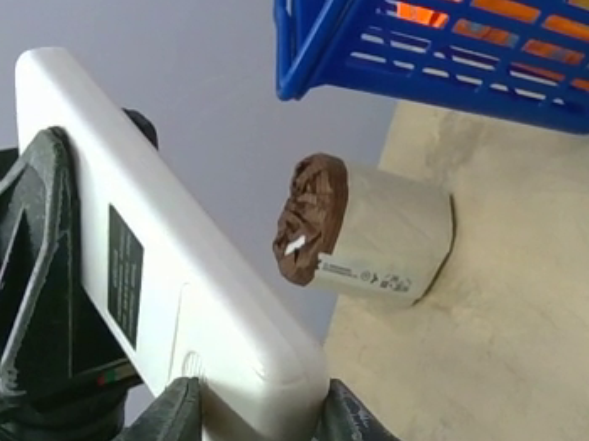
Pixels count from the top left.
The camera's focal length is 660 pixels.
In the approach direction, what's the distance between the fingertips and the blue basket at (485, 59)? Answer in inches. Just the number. 10.1
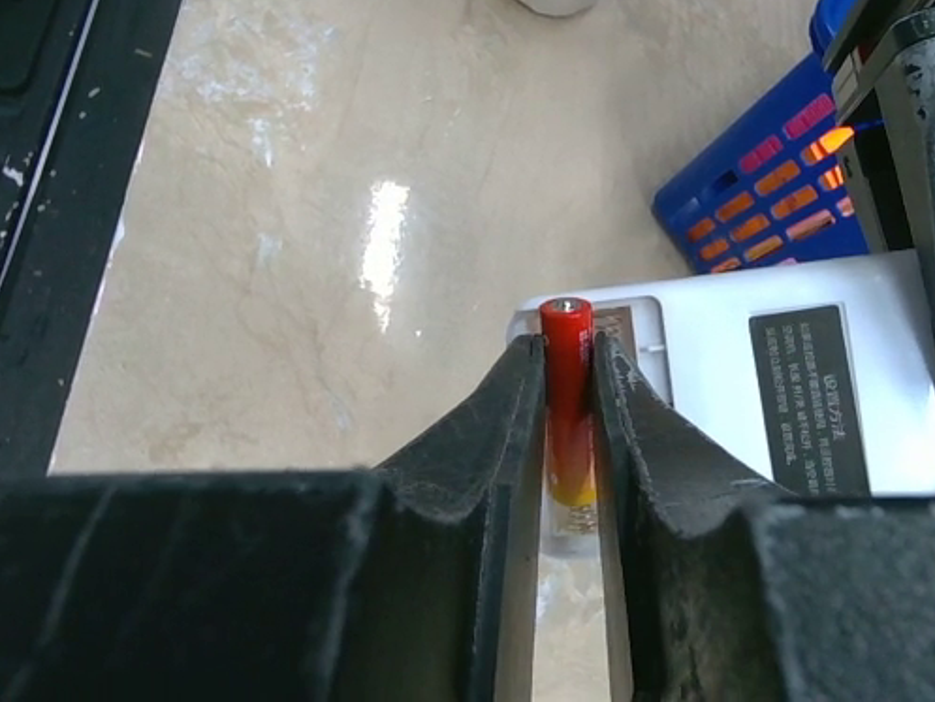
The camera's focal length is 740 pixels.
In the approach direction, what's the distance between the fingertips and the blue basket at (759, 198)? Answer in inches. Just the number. 8.4
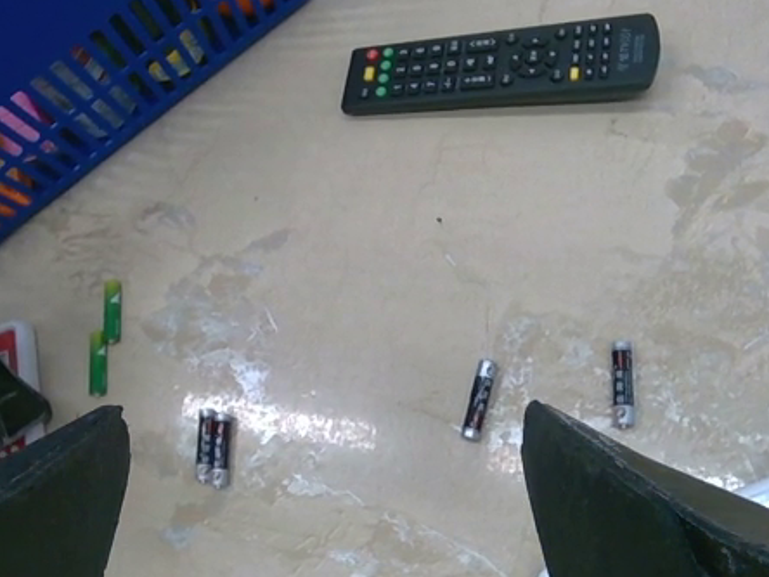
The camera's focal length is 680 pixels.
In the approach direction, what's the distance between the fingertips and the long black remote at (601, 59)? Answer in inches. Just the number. 10.9
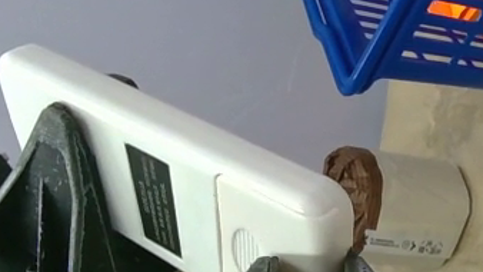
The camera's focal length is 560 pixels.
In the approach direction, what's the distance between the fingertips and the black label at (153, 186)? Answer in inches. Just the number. 0.9
